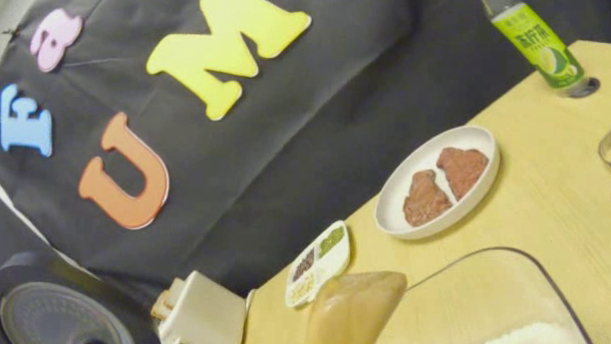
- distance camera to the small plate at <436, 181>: 433 millimeters
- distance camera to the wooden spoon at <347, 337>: 86 millimeters
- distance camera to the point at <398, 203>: 477 millimeters
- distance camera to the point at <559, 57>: 292 millimeters
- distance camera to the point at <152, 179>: 780 millimeters
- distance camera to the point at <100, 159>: 784 millimeters
